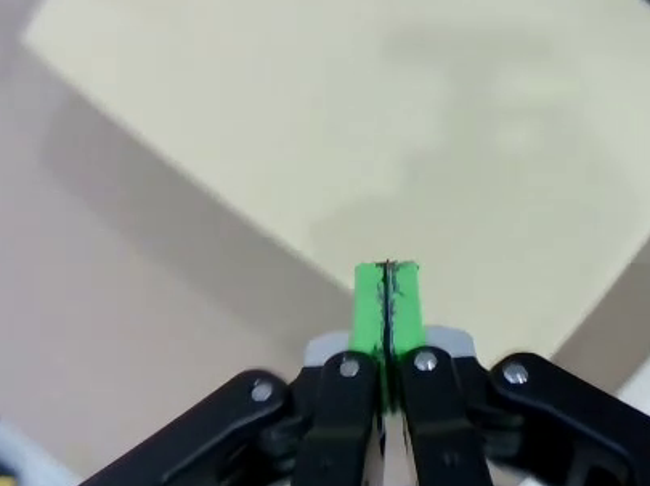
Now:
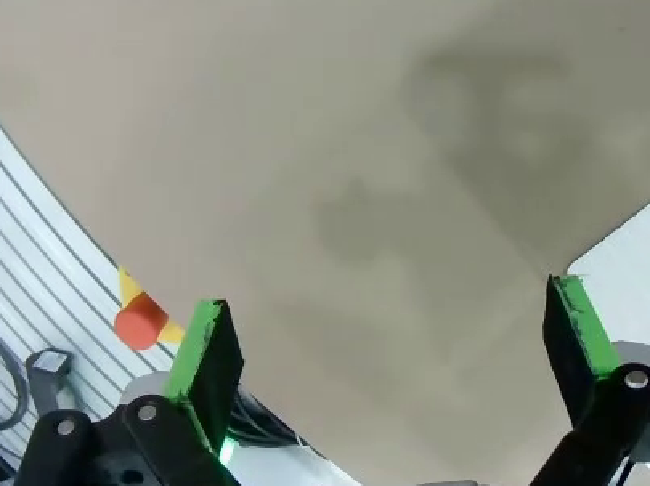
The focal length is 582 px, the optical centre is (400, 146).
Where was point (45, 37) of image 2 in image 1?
[94, 439]
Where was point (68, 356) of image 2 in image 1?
out of view
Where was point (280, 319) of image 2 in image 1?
out of view
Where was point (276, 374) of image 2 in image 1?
out of view
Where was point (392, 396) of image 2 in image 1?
out of view
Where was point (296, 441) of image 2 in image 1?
out of view
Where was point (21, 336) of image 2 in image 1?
out of view
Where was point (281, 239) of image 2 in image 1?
out of view
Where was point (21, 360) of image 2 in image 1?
out of view
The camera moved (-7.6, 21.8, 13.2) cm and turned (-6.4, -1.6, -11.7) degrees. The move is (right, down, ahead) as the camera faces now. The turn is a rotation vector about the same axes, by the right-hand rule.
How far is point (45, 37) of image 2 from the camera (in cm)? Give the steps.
Match in image 1: (94, 439)
Lens distortion: too large to triangulate
Depth by eye ≈ 31.4 cm
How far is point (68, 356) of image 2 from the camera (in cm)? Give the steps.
Match in image 1: out of view, so can't triangulate
Depth by eye ≈ 51.8 cm
